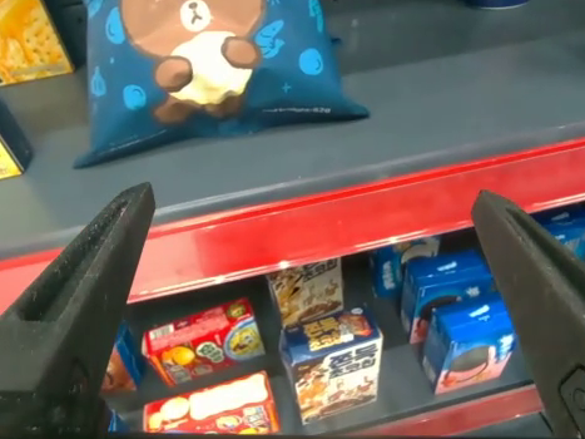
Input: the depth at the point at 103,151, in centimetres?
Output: 27.2 centimetres.
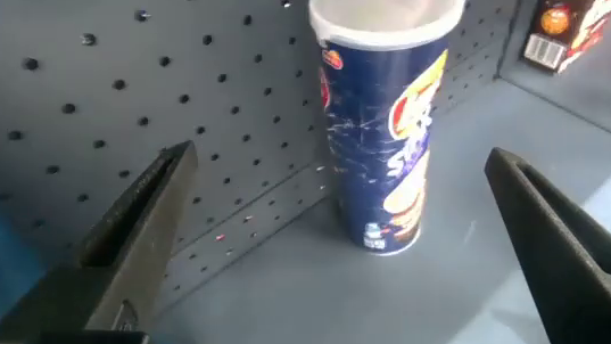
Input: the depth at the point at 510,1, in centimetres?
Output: 35.0 centimetres.
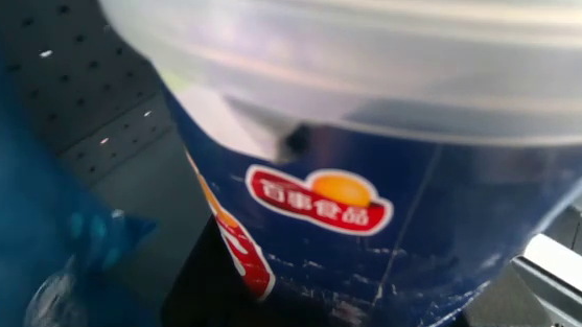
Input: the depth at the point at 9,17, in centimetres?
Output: 23.6 centimetres.
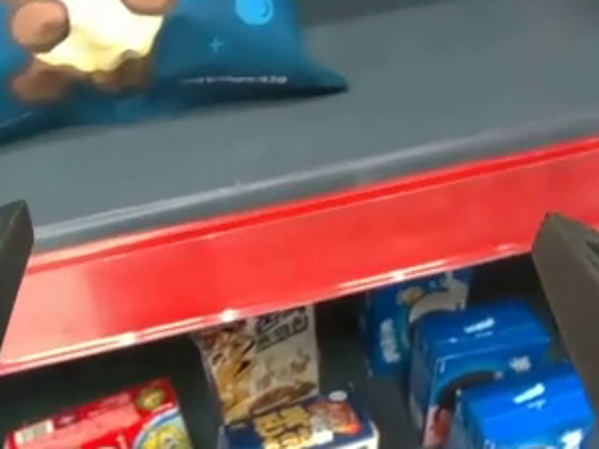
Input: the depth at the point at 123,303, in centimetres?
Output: 25.0 centimetres.
